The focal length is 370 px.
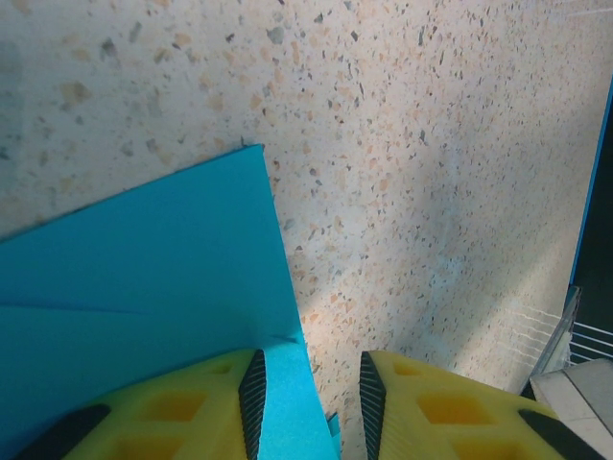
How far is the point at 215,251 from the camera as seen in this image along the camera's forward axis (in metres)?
0.079

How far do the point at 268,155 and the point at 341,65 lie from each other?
0.033 meters

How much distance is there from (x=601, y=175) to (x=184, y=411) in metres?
0.596

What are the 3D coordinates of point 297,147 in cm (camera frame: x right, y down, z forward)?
(-0.2, -2.0, 9.2)

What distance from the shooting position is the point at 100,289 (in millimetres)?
64

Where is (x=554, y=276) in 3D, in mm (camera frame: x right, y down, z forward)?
(260, 48, 387)

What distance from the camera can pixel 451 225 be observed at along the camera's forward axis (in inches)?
6.62

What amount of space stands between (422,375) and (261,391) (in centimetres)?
3.9

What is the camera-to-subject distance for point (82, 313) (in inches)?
2.47

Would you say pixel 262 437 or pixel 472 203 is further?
pixel 472 203

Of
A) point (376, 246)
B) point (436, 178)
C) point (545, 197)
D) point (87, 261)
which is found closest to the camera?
point (87, 261)

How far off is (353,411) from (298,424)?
0.036 m

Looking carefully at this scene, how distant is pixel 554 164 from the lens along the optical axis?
0.285 m

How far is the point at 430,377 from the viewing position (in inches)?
2.85

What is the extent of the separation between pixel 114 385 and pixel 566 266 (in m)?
0.494

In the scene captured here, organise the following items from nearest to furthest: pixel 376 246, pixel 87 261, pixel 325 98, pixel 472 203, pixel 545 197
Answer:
pixel 87 261
pixel 325 98
pixel 376 246
pixel 472 203
pixel 545 197

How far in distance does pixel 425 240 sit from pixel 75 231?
5.00 inches

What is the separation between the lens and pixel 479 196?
186mm

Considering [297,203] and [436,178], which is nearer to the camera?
[297,203]

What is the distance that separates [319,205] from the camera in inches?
4.02

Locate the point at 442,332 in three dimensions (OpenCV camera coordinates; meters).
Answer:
(0.070, 0.052, 0.190)

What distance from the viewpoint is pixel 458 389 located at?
6.8 cm

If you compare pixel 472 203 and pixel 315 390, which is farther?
pixel 472 203
